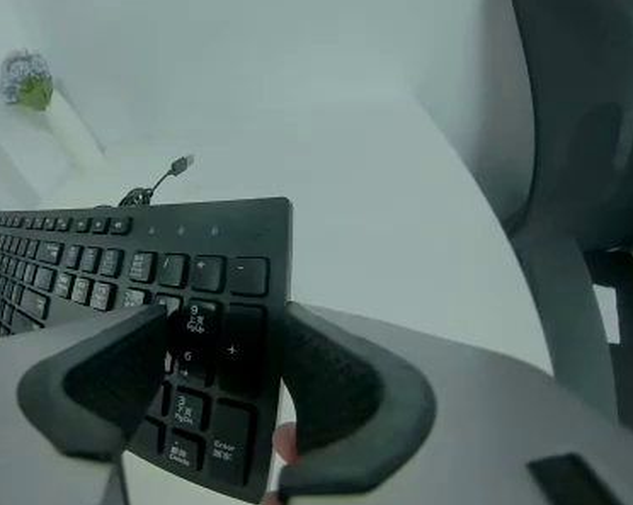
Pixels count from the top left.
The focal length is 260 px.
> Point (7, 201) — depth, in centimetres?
39.4 centimetres.
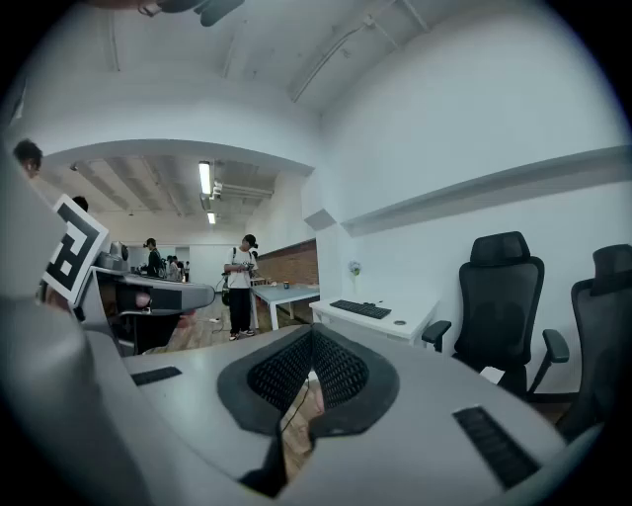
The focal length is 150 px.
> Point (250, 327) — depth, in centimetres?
230.4 centimetres.
